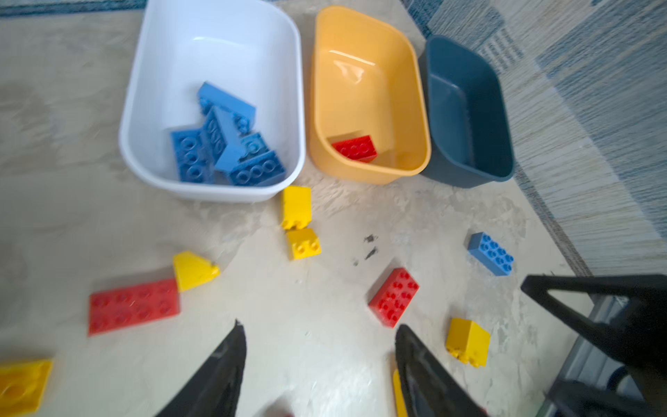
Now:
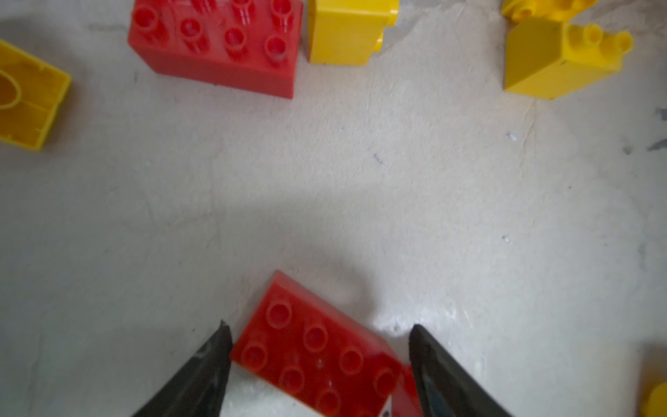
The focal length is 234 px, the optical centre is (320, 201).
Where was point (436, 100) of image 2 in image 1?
[256, 280]
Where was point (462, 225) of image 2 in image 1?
[283, 336]
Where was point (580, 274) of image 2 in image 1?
[348, 333]
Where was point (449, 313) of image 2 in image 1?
[286, 386]
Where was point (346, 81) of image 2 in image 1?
[207, 291]
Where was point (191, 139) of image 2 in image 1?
[125, 359]
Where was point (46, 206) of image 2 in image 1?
out of view
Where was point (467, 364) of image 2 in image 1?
[302, 408]
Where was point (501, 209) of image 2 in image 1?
[302, 319]
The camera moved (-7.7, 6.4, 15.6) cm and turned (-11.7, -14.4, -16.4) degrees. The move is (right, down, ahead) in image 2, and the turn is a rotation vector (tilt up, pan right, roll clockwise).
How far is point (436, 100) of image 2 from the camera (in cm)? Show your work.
In image 1: (256, 280)
Lens distortion: small
Corrected for the turn = (256, 280) rotated by (11.7, 14.4, 16.4) degrees = (306, 216)
Shift in x = 306 - 436 = -130 px
Pixels from centre = 306 - 320 = -14 px
Depth = (focal length * move right - pixels from centre * move ahead) / shift = (234 * (-7.7) - (-14) * 15.6) / (-130) = (-1801.8 - (-218.4)) / (-130) = -1583.4 / (-130) = 12.2 cm
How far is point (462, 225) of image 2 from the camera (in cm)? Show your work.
In image 1: (283, 336)
Lens distortion: small, but non-square pixels can throw off triangulation
Depth by eye ~ 12.2 cm
